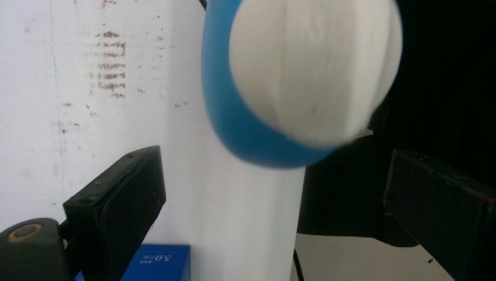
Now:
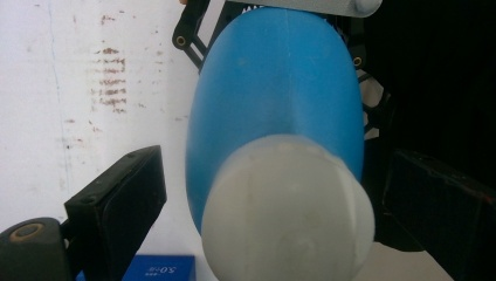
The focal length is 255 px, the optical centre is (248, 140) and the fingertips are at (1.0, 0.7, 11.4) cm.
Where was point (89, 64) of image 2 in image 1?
[88, 47]
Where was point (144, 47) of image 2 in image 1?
[145, 32]
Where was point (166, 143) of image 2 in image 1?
[165, 130]
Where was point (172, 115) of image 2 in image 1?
[171, 101]
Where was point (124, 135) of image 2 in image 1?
[122, 120]
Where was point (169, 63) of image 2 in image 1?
[170, 49]
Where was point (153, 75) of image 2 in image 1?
[154, 60]
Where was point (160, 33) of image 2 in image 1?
[162, 18]
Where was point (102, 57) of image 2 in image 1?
[102, 41]
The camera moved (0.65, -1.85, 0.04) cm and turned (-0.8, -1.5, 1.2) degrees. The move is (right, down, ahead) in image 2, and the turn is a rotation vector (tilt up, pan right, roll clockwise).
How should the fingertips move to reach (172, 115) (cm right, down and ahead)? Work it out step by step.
Same point in image 1: (171, 101)
Lens distortion: small
Corrected for the turn = (171, 101) rotated by (0.8, 1.5, -1.2) degrees = (177, 99)
Parallax in y = 99 − 115 = -16 px
Pixels from centre = 99 − 140 = -41 px
Depth = (focal length × move down − pixels from centre × move ahead) ÷ parallax = (255 × (-1.85) − (-41) × 0.04) ÷ (-16) = (-471.75 − (-1.64)) ÷ (-16) = -470.11 ÷ (-16) = 29.4 cm
Right of the camera = (x − centre x) × depth ÷ focal length = (172 − 248) × 29.4 ÷ 255 = -8.8 cm
Down from the camera = (y − centre y) × depth ÷ focal length = (115 − 140) × 29.4 ÷ 255 = -2.9 cm
Offset = (right, down, depth) − fingertips = (-8.8, -2.9, 29.4) − (1.0, 0.7, 11.4) = (-9.8, -3.6, 18.0) cm
Between the fingers? no
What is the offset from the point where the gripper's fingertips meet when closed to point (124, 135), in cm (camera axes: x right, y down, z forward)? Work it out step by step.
Same point in image 1: (122, 120)
Lens distortion: small
Corrected for the turn = (122, 120) rotated by (0.8, 1.5, -1.2) degrees = (130, 119)
Parallax in y = 119 − 135 = -16 px
Pixels from centre = 119 − 140 = -21 px
Depth = (focal length × move down − pixels from centre × move ahead) ÷ parallax = (255 × (-1.85) − (-21) × 0.04) ÷ (-16) = (-471.75 − (-0.84)) ÷ (-16) = -470.91 ÷ (-16) = 29.4 cm
Right of the camera = (x − centre x) × depth ÷ focal length = (124 − 248) × 29.4 ÷ 255 = -14.3 cm
Down from the camera = (y − centre y) × depth ÷ focal length = (135 − 140) × 29.4 ÷ 255 = -0.6 cm
Offset = (right, down, depth) − fingertips = (-14.3, -0.6, 29.4) − (1.0, 0.7, 11.4) = (-15.3, -1.3, 18.0) cm
Between the fingers? no
